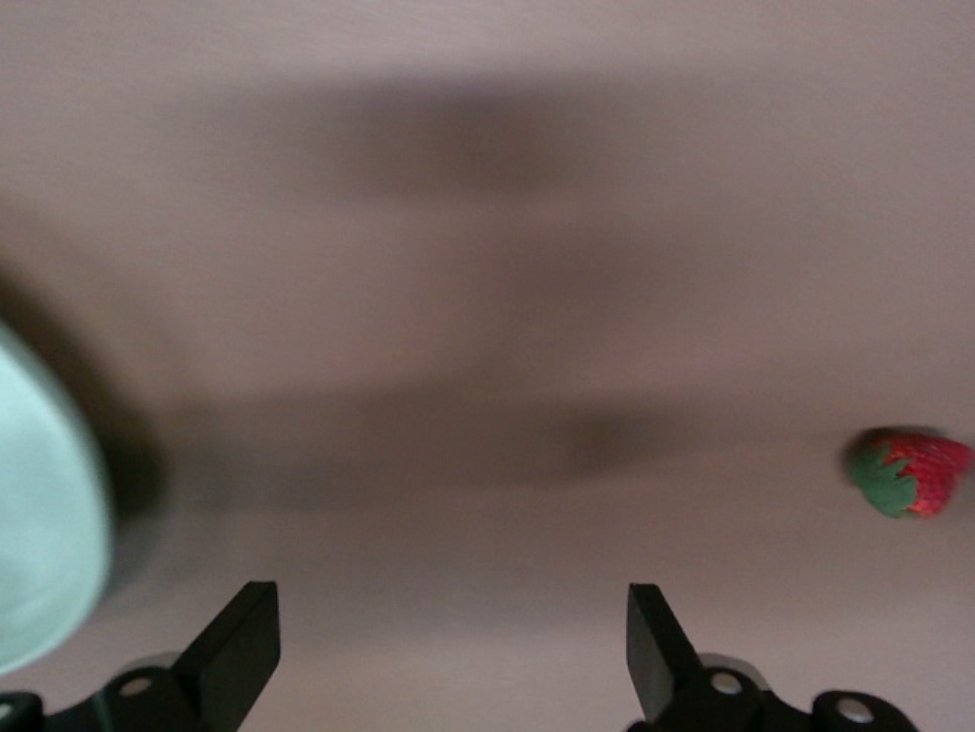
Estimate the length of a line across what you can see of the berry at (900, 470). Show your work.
Real size ~ 3.5 cm
Edges: (877, 509), (924, 430)
Apparent size = sqrt((924 - 877)**2 + (509 - 430)**2) = 92 px
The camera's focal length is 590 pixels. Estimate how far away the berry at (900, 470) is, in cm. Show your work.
Distance = focal length * real size / apparent size = 590 * 3.5 / 92 = 22.4 cm
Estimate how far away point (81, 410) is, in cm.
20.4
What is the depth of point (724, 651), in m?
0.282
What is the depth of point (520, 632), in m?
0.268
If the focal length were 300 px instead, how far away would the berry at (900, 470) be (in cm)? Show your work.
Distance = focal length * real size / apparent size = 300 * 3.5 / 92 = 11.4 cm
